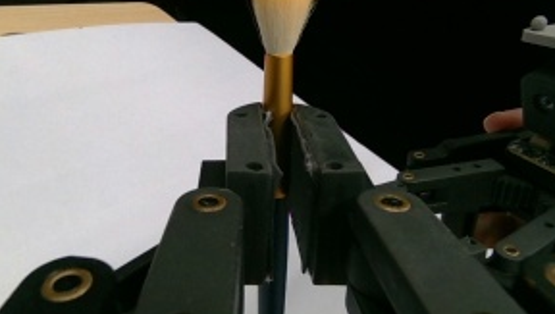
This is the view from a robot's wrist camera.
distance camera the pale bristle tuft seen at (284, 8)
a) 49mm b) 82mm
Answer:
b
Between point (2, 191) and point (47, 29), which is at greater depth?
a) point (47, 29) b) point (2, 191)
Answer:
a
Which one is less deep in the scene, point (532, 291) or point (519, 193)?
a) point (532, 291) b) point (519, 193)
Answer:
a
